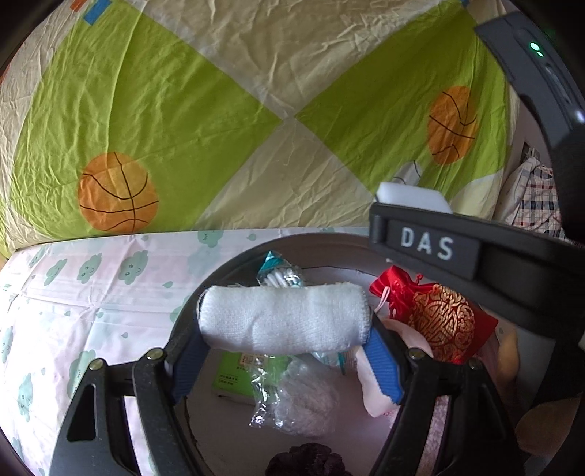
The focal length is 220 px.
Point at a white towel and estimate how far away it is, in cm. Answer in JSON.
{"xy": [260, 319], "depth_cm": 9.1}
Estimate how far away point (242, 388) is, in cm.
13.0
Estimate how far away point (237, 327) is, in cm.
9.0
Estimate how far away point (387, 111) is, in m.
0.253
